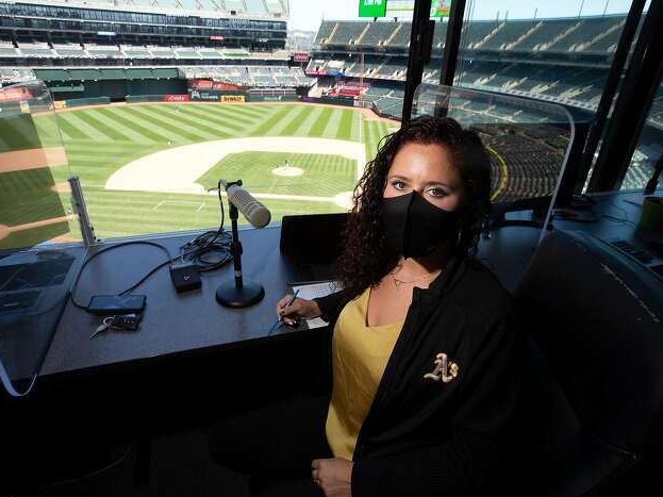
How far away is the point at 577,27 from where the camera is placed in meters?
4.64

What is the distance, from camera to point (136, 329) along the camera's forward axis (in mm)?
1354

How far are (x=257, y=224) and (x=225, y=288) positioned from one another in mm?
474

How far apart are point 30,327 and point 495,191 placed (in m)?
2.44

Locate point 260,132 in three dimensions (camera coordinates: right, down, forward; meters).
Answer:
(-2.96, -4.80, 15.05)

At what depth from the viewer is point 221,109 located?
62.3ft

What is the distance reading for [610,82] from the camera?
3216 mm

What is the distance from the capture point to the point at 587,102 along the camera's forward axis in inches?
163

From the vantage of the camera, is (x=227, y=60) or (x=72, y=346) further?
(x=227, y=60)

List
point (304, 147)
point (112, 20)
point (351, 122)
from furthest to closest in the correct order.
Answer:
point (351, 122) > point (304, 147) > point (112, 20)

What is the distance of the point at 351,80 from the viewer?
22291mm

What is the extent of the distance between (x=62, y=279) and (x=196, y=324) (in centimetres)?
68

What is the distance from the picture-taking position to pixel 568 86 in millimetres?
5238

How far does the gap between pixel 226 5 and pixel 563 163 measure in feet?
34.7

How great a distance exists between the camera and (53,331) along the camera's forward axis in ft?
4.36

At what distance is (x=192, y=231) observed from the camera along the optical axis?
2209 millimetres

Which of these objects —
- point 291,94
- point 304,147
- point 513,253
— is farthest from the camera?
point 291,94

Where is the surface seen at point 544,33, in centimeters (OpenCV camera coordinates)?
(287, -290, 497)

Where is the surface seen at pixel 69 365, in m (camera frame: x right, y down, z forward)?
(-0.85, 0.38, 1.17)

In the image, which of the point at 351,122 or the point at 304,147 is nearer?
the point at 304,147

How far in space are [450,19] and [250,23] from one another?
56.4ft

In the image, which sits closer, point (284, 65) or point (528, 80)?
point (528, 80)

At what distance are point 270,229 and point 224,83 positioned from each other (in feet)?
69.9
